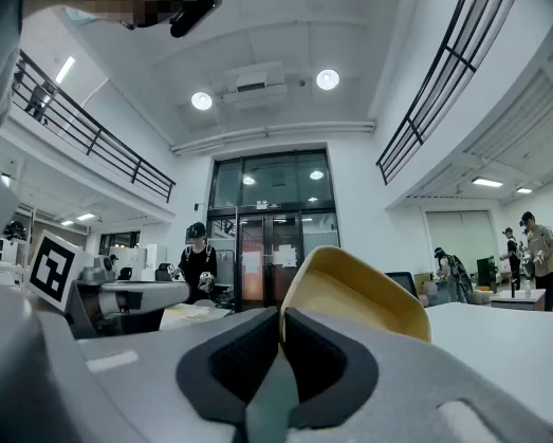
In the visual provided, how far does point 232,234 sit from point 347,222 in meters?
2.873

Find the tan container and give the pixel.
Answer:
(357, 291)

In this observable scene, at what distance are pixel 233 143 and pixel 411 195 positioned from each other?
5068 mm

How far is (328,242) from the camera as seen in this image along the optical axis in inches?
144.58

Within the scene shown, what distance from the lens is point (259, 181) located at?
4.457 metres

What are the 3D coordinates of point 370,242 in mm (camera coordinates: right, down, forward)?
(2084, 453, 3208)

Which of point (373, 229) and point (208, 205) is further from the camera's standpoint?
point (208, 205)

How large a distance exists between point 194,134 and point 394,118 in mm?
5609

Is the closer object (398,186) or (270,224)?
(398,186)

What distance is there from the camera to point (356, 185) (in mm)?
3623

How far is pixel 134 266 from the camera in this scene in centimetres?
332.6

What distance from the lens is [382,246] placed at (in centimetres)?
312.7

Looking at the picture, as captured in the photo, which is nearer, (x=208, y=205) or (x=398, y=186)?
(x=398, y=186)

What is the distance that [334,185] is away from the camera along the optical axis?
12.214 feet

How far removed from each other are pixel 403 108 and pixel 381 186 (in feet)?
6.079

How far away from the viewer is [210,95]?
10.958 feet

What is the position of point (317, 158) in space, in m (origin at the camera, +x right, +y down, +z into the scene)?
(1.171, -1.833, 4.375)

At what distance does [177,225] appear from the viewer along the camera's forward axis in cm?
407.2
